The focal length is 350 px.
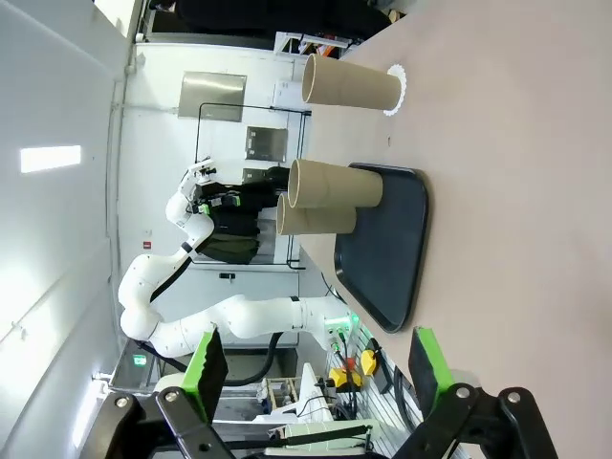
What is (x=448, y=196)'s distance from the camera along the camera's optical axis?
42.9cm

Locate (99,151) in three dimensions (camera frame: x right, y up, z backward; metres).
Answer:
(-2.318, 1.015, -3.291)

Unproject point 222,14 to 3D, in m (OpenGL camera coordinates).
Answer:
(-0.578, 1.533, -1.933)

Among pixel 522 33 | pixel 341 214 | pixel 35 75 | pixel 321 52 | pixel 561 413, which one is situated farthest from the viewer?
pixel 321 52

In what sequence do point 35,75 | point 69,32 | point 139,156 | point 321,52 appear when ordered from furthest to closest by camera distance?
point 139,156 > point 321,52 > point 69,32 > point 35,75

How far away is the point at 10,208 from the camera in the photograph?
1.667m

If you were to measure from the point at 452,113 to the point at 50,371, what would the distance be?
3068mm

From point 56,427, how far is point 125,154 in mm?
3270

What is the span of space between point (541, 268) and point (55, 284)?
3.165 m

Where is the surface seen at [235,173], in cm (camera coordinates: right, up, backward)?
(-92.6, 88.4, -431.2)

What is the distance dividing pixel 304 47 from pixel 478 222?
3.324 meters

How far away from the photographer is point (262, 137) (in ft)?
14.067

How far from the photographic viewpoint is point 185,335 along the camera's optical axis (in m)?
0.973

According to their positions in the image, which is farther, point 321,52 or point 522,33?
point 321,52

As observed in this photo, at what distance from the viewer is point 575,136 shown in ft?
0.765

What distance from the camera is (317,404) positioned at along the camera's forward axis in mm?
1154

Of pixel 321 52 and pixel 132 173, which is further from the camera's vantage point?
pixel 132 173

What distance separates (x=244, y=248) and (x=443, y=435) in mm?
4163

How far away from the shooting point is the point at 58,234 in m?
2.427

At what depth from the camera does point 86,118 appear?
9.162 feet

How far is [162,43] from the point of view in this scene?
144.41 inches

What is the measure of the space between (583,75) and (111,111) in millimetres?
4385

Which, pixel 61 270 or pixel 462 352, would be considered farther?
pixel 61 270
